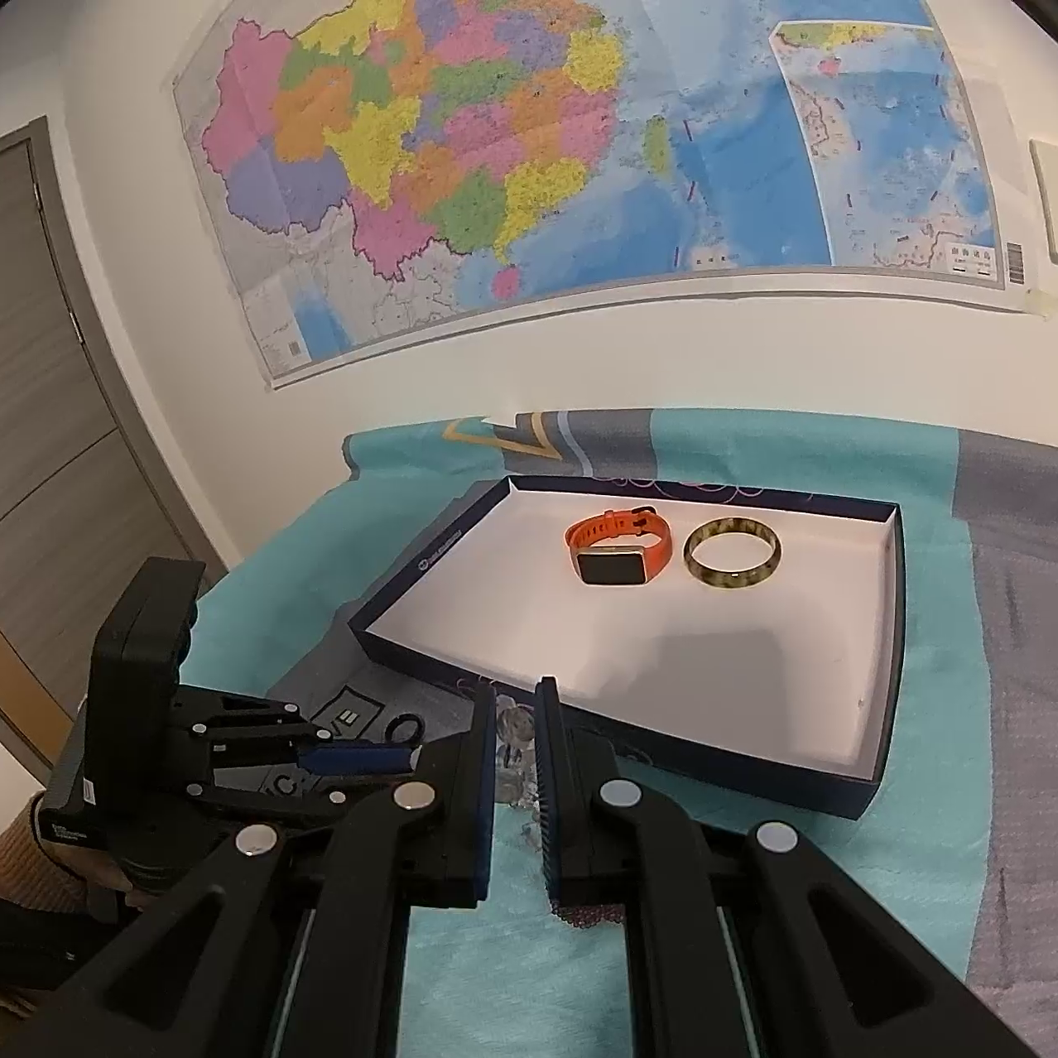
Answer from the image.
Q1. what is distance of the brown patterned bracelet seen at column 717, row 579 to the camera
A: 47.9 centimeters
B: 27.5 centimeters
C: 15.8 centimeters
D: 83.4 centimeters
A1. B

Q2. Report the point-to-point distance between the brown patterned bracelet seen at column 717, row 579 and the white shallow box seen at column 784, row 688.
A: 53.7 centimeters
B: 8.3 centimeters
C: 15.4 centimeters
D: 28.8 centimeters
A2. B

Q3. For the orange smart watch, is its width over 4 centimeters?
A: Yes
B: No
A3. A

